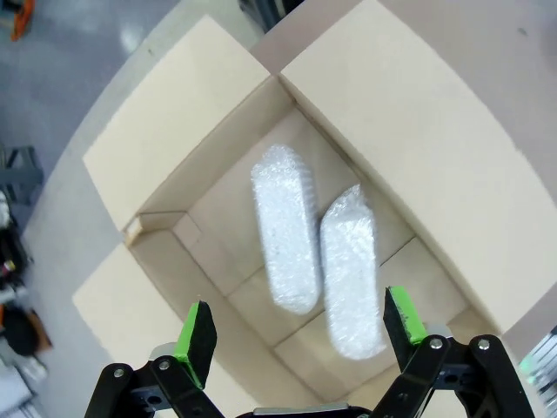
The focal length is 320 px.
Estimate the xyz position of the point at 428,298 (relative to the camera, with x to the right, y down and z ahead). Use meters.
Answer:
(0.188, 0.107, 0.352)

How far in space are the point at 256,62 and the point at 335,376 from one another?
40.2 cm

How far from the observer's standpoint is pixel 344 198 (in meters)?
0.306

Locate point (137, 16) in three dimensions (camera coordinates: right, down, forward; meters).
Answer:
(-0.807, -1.129, 1.443)

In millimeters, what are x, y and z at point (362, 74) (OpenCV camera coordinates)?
(75, -122, 256)

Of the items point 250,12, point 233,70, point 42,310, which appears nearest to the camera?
point 233,70

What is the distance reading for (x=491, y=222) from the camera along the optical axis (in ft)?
0.783

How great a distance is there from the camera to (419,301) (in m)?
0.355

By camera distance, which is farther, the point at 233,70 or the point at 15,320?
the point at 15,320

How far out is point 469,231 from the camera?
0.246 meters

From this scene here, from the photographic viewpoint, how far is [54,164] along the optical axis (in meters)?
1.631

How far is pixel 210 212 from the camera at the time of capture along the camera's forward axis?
41.4 centimetres

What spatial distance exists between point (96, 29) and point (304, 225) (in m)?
2.055

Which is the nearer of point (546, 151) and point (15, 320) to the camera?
point (546, 151)

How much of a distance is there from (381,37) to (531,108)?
0.822ft

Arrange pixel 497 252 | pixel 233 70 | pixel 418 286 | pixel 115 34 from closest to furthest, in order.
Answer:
1. pixel 497 252
2. pixel 233 70
3. pixel 418 286
4. pixel 115 34

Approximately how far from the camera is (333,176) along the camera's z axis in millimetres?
370

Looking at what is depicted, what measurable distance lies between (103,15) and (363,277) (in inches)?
84.61

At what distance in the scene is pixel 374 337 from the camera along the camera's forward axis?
29.8 centimetres

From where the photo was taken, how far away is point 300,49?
373mm

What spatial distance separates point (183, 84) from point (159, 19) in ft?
5.036

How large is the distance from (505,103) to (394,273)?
0.880 feet
